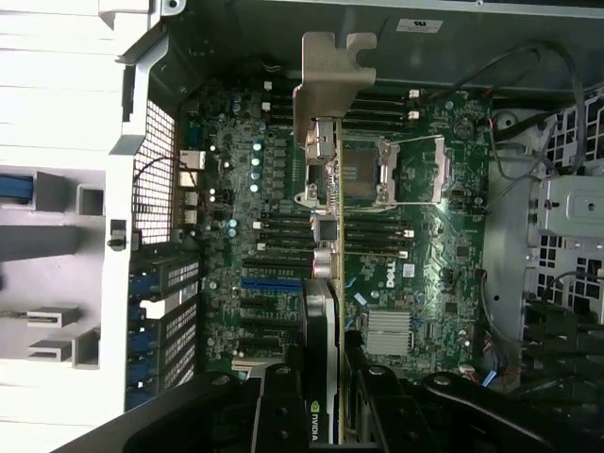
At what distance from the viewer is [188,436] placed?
0.289 ft

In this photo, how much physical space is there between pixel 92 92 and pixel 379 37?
30.7cm

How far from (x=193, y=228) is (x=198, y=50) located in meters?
0.164

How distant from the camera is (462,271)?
379 millimetres

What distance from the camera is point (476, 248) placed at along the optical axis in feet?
1.244

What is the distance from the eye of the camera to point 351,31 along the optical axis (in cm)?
28.1

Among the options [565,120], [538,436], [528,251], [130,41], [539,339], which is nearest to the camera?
[538,436]

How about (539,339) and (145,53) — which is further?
(539,339)

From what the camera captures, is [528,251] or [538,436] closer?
[538,436]

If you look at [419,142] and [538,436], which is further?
[419,142]

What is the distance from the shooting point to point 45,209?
0.368m

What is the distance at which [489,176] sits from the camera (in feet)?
1.248

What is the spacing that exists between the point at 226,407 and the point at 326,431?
53 millimetres

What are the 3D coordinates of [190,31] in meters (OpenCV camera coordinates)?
(-0.081, -0.146, 0.270)

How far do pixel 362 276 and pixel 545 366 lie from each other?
0.572 ft

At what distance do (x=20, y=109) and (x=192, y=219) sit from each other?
23.4 cm

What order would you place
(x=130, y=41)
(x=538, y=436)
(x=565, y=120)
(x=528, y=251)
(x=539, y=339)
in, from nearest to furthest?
1. (x=538, y=436)
2. (x=130, y=41)
3. (x=539, y=339)
4. (x=565, y=120)
5. (x=528, y=251)

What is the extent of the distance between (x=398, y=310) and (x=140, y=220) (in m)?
0.258

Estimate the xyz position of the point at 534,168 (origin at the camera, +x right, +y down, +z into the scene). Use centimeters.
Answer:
(24.5, -6.6, 38.5)

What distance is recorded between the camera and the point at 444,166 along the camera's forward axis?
0.320 m

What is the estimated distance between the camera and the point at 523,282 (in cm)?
39.4

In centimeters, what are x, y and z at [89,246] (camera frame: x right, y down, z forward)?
(-22.8, 1.7, 39.7)

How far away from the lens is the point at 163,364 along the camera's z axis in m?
0.284
